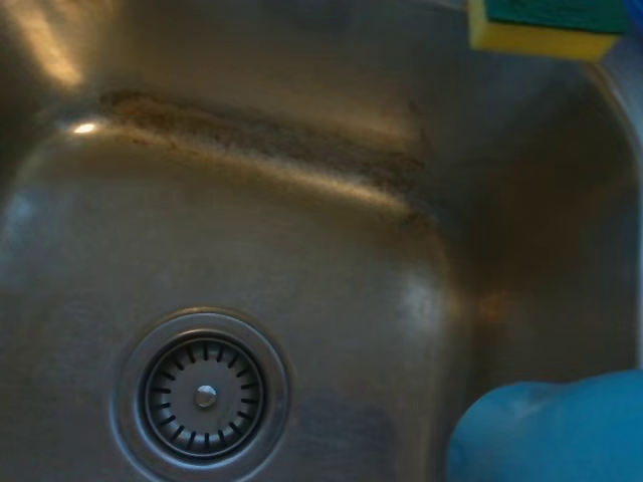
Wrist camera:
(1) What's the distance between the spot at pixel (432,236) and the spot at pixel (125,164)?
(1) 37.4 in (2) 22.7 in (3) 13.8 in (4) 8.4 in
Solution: 4
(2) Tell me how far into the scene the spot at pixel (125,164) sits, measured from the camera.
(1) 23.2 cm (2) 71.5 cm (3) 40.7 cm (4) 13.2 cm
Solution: 3
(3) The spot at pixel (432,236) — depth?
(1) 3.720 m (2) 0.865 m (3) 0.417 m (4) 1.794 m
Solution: 3
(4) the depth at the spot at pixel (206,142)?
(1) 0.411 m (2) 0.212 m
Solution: 1
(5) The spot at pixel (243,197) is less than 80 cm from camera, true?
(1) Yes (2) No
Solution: 1
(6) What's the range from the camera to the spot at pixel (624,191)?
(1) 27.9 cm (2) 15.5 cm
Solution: 1
